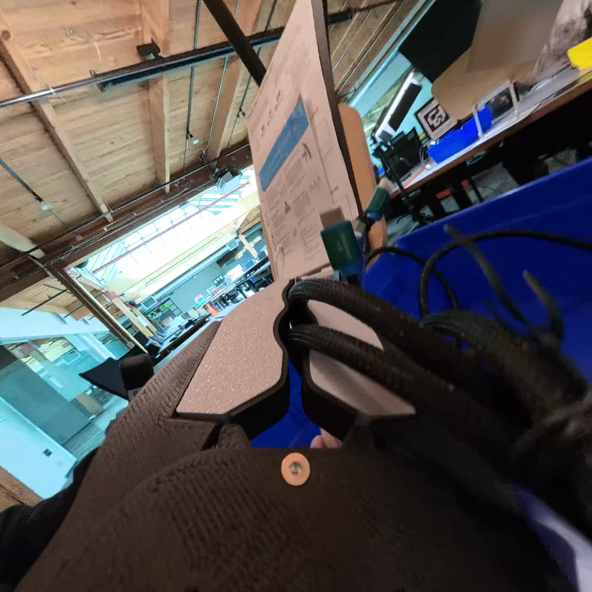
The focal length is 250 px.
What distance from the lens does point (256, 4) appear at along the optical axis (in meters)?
2.862

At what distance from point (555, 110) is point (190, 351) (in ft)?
5.529

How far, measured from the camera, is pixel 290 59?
0.432 metres

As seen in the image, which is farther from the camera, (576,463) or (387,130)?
(387,130)

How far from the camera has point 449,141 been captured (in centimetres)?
138.1

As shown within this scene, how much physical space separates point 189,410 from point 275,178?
52.5 centimetres

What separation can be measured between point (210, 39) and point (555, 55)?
3.687 m

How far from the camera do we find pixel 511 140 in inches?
48.16

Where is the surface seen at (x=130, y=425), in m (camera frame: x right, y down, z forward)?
(-0.041, 0.032, 0.061)

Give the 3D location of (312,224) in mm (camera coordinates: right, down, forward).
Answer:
(28, -125, 432)

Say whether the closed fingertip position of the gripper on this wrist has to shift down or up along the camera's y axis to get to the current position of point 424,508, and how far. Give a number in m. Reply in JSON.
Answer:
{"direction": "down", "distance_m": 0.046}

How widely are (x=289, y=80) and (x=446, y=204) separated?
319.8 cm

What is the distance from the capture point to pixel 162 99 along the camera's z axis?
313.8 centimetres

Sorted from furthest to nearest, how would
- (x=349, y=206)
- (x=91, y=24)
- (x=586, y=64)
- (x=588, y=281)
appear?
1. (x=91, y=24)
2. (x=586, y=64)
3. (x=349, y=206)
4. (x=588, y=281)

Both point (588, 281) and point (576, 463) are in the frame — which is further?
point (588, 281)

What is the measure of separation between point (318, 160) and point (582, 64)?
5.137 ft

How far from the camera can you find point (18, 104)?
2410 millimetres

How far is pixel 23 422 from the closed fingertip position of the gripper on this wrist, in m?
5.884

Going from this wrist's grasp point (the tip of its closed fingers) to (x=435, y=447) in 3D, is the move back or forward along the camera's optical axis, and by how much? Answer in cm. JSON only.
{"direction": "back", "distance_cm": 8.7}

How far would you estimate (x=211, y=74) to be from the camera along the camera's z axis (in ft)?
12.013

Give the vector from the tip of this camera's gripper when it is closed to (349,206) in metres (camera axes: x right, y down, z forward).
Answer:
(0.076, -0.120, 0.208)

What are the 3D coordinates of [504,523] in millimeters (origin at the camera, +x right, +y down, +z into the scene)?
(38, 42, 46)

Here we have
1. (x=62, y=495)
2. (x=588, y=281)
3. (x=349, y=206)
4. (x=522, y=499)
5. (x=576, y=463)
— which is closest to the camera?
(x=576, y=463)

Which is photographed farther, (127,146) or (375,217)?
(127,146)

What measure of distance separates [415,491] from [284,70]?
60.6cm

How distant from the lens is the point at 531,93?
139.9 centimetres

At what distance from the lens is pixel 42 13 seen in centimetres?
196.2
